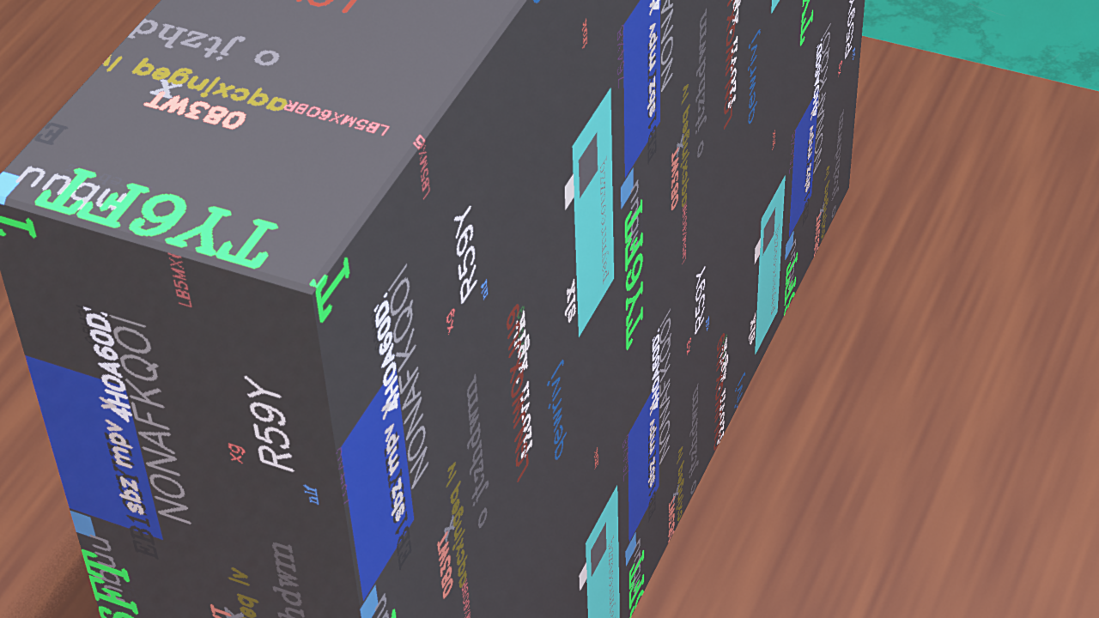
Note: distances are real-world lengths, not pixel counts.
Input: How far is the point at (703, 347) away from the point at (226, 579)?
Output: About 0.184 meters apart.
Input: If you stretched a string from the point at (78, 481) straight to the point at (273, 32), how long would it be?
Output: roughly 0.082 meters
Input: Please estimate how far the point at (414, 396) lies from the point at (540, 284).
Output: It's about 0.052 meters.
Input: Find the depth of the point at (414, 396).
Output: Approximately 0.347 meters.
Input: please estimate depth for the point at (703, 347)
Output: The camera is 0.517 meters from the point at (703, 347).
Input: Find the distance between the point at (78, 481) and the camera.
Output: Roughly 0.359 meters from the viewpoint.
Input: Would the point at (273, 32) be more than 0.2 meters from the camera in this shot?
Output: yes
